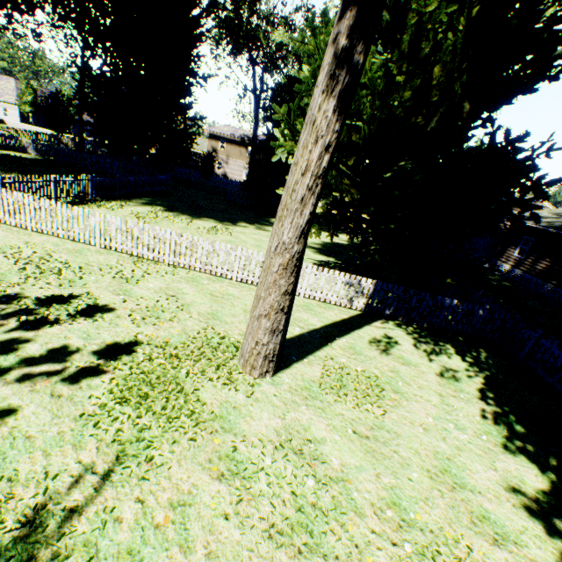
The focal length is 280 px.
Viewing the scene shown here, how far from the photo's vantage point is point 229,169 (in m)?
50.4

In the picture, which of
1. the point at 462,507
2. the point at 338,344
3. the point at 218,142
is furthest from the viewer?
the point at 218,142

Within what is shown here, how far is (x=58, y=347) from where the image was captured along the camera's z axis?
5.45m

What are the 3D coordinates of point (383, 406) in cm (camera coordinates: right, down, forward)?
(216, 264, 593)

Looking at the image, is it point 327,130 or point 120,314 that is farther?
point 120,314

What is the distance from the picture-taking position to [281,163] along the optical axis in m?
23.2

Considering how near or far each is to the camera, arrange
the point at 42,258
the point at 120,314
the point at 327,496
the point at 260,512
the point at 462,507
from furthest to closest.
the point at 42,258 → the point at 120,314 → the point at 462,507 → the point at 327,496 → the point at 260,512

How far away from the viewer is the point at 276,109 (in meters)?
10.8

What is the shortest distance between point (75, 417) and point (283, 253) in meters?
4.12

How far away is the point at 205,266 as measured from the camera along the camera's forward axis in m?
10.0

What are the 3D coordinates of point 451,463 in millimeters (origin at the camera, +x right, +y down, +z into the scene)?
(3079, 3285, 5066)

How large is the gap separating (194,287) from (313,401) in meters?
5.30

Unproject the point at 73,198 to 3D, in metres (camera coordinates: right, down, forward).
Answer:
(-11.00, -4.40, 14.88)

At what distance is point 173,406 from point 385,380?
4841 millimetres

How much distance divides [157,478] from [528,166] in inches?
424

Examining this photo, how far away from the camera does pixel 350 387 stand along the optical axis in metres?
6.32

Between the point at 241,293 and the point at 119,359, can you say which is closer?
the point at 119,359

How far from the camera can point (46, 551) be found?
2889 mm

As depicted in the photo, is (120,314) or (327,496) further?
(120,314)

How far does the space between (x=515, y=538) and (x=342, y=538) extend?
107 inches

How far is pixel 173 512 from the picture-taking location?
135 inches

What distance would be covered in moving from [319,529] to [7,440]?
4.29 m

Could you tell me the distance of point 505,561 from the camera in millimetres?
3783
